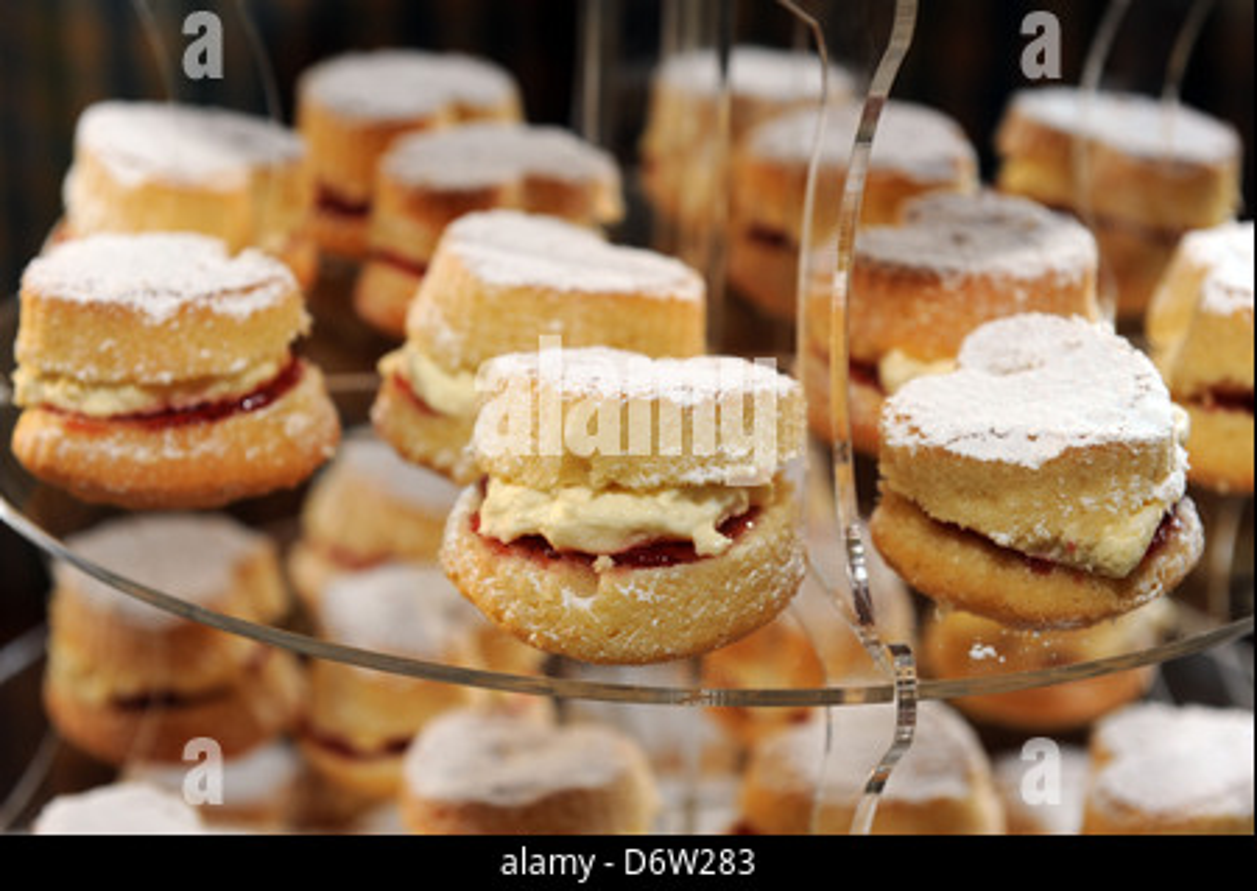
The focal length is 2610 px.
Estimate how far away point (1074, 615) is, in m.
0.448
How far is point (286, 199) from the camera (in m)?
0.614
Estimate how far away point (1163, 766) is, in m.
0.556
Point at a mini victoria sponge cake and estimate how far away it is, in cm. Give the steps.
Pixel: (629, 504)
Edge pixels: (448, 526), (789, 481)
Span in pixels = √((789 − 448)² + (526 − 481)²) = 344 px
Physical span ≈ 5.7 cm
Distance = focal length × physical span ÷ span in pixels = 2610 × 5.7 ÷ 344 = 43.2 cm
